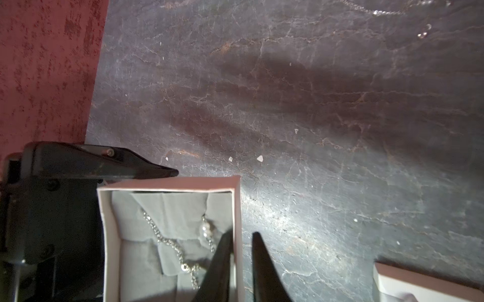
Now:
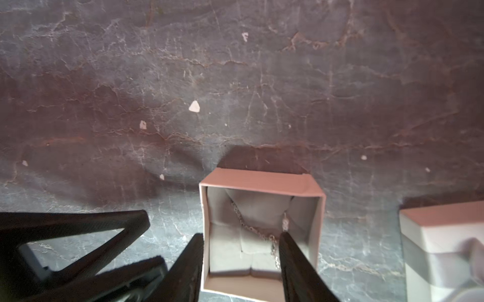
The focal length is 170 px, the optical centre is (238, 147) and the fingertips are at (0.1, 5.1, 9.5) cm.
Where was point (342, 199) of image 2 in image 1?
[337, 241]
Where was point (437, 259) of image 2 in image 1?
[385, 298]
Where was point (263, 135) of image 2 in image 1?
[295, 186]
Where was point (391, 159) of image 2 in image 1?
[373, 227]
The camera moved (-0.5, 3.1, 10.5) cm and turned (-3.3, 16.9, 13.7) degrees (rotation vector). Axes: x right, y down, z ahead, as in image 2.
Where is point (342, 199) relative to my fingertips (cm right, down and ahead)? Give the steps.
Same point in image 1: (337, 241)
Lens distortion: small
With the camera's turn undone = (337, 241) rotated by (3.3, -16.9, -13.7) degrees = (292, 201)
Disparity in x = 292 - 342 = -50 px
Pixels from centre = 292 - 238 = 54 px
Depth = (focal length · move right - pixels from centre · move ahead) / disparity = (170 · (-0.5) - 54 · 10.5) / (-50) = (-85 - 567) / (-50) = -652 / (-50) = 13.0 cm
Right of the camera ≈ 7.9 cm
Down from the camera ≈ 3.7 cm
From the fingertips = (right, down, depth) - fingertips = (7.9, 3.7, 13.0) - (0.1, 5.1, 9.5) = (7.8, -1.4, 3.5) cm
Between the fingers? no
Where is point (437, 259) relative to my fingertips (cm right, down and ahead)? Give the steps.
Same point in image 1: (385, 298)
Lens distortion: small
With the camera's turn undone = (385, 298) rotated by (3.3, -16.9, -13.7) degrees = (332, 231)
Disparity in x = 332 - 437 = -105 px
Pixels from centre = 332 - 238 = 94 px
Depth = (focal length · move right - pixels from centre · move ahead) / disparity = (170 · (-0.5) - 94 · 10.5) / (-105) = (-85 - 987) / (-105) = -1072 / (-105) = 10.2 cm
Right of the camera ≈ 12.0 cm
Down from the camera ≈ 6.3 cm
From the fingertips = (right, down, depth) - fingertips = (12.0, 6.3, 10.2) - (0.1, 5.1, 9.5) = (11.9, 1.2, 0.7) cm
Between the fingers? no
